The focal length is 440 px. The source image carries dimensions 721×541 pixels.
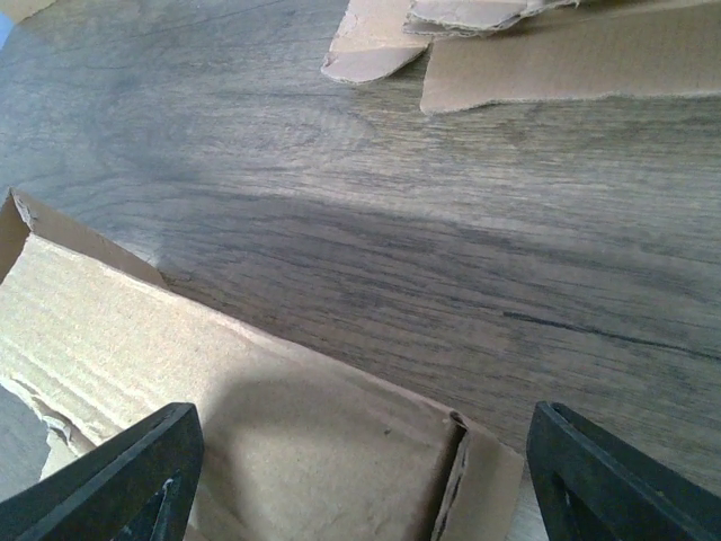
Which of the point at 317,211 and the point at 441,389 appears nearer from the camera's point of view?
the point at 441,389

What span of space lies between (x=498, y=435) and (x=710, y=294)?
81 millimetres

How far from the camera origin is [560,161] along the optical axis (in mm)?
172

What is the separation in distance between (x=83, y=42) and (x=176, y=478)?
0.510 metres

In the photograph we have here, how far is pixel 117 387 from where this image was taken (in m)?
0.116

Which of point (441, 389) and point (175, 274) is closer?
point (441, 389)

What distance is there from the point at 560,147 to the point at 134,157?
0.292 meters

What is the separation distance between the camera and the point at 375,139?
0.721 feet

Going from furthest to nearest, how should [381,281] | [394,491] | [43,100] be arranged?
[43,100] > [381,281] > [394,491]

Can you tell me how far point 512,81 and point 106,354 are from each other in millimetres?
171

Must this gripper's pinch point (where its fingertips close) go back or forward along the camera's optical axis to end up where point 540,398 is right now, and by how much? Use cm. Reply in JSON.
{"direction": "forward", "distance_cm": 5.5}

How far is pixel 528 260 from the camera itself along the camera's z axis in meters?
0.166

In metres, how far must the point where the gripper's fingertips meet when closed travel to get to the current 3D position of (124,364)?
0.069

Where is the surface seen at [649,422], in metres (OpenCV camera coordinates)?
(0.090, 0.047, 0.134)

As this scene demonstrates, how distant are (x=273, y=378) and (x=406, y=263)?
0.346ft

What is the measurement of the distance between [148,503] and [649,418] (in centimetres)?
13.9

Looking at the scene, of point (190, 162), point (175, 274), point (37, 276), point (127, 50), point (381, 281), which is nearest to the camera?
point (37, 276)

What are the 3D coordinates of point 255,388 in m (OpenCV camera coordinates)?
(-0.023, 0.026, 0.098)

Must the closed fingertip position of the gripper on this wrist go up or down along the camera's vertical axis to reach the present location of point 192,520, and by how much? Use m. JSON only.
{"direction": "down", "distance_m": 0.019}

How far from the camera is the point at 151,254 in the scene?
0.279 m

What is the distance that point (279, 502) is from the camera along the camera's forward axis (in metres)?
0.086

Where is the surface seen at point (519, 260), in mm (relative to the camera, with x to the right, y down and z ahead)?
(62, -4, 168)

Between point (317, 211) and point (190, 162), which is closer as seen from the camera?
point (317, 211)

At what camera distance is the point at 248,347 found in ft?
0.337

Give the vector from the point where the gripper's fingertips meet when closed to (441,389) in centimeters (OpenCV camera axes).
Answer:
(3.0, 1.1, 7.2)

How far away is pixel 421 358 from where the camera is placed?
174 millimetres

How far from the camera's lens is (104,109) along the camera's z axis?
0.373m
